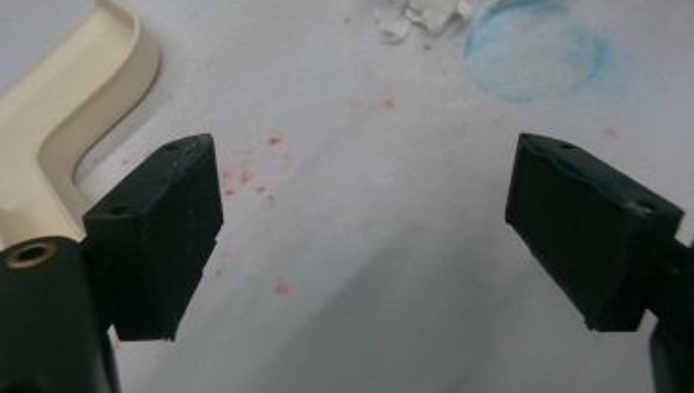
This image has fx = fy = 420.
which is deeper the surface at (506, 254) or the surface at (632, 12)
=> the surface at (632, 12)
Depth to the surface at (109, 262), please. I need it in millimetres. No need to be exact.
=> about 72mm
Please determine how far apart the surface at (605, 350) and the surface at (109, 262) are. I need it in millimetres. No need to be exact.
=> about 110mm
